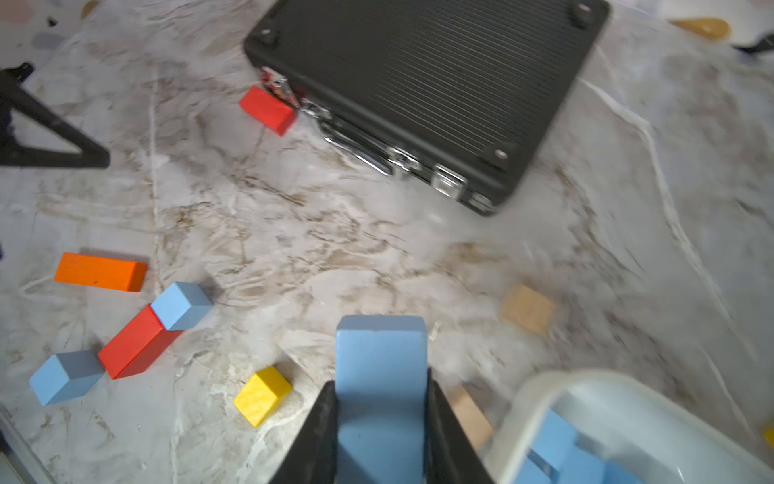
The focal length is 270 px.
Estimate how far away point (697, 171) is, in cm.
26.1
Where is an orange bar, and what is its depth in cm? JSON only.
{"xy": [82, 269], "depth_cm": 28.3}
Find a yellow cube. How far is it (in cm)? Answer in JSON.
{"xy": [267, 385], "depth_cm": 22.6}
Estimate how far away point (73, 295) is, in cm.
29.3
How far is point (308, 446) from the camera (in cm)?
6.6
